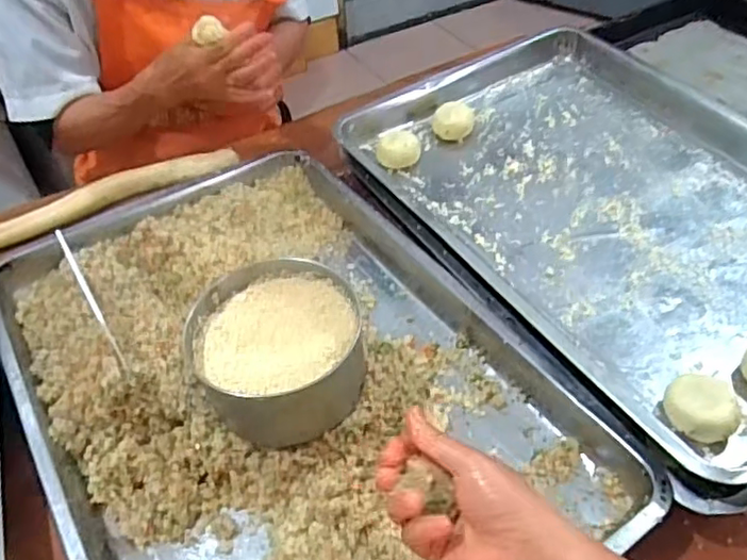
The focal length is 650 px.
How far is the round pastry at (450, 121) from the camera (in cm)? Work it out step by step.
Edges: (430, 120), (475, 120)
True size ~ 5.7 cm
Size in the image = 475 - 430 = 45 px
Distance from the camera = focal length * true size / size in the image = 650 * 5.7 / 45 = 82.3 cm
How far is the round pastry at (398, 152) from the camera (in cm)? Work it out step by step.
Edges: (374, 149), (421, 149)
True size ~ 5.8 cm
Size in the image = 421 - 374 = 47 px
Distance from the camera = focal length * true size / size in the image = 650 * 5.8 / 47 = 80.2 cm
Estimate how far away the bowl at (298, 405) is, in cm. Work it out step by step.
Edges: (274, 259), (274, 447)
True size ~ 16.0 cm
Size in the image = 447 - 259 = 188 px
Distance from the camera = focal length * true size / size in the image = 650 * 16.0 / 188 = 55.3 cm
